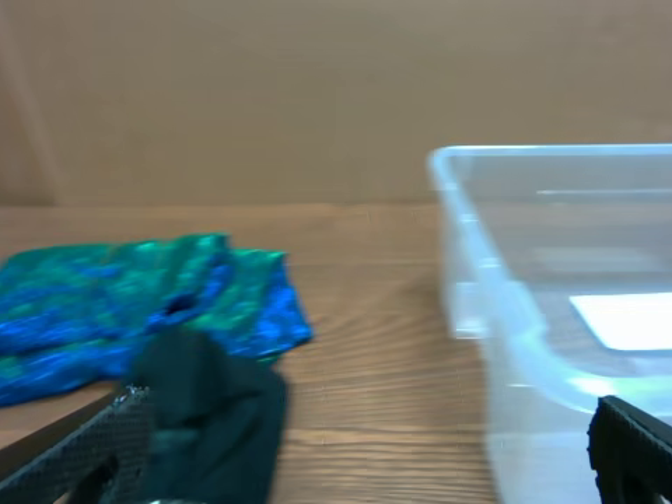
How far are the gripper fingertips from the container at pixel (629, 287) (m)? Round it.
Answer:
The fingertips are 0.41 m from the container.
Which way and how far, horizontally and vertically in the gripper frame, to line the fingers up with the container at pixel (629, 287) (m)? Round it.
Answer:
It's 0.24 m right and 0.14 m down in the gripper's frame.
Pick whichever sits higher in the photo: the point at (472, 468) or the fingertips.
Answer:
In the photo, the fingertips appear higher than the point at (472, 468).
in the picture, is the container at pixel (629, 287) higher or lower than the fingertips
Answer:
The container at pixel (629, 287) is higher in the picture.
